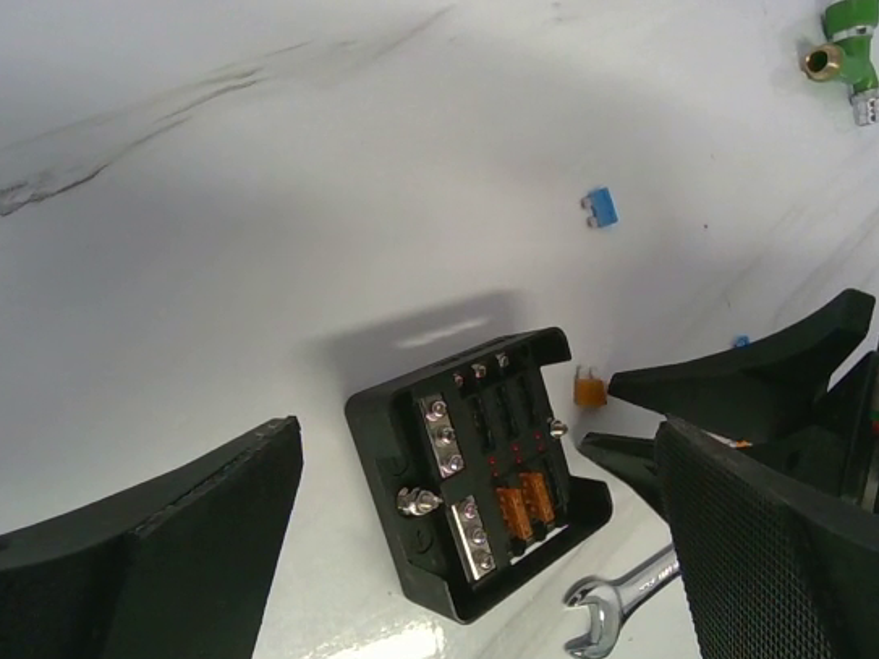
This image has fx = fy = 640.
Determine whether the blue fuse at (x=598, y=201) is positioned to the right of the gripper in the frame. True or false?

true

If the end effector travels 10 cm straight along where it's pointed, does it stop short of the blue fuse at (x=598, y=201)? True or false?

true

